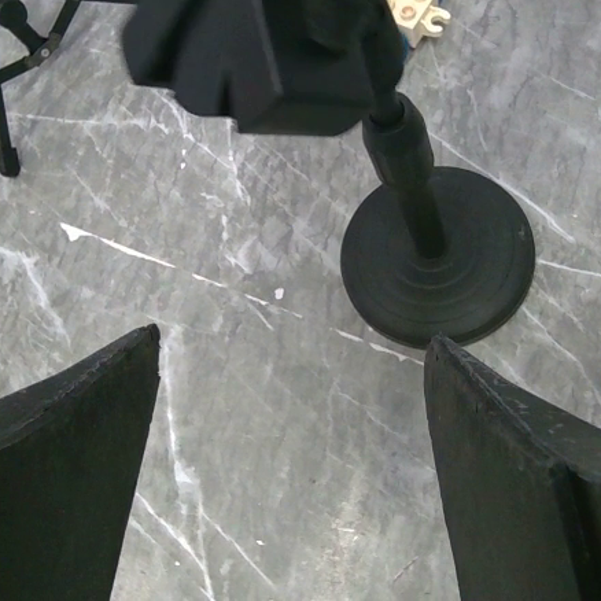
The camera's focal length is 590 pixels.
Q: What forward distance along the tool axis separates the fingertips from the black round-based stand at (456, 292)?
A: Something like 121 millimetres.
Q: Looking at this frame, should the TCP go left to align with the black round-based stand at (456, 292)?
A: Nope.
